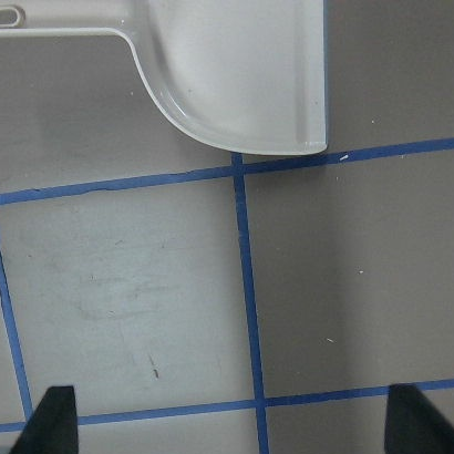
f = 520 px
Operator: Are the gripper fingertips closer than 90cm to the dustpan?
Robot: yep
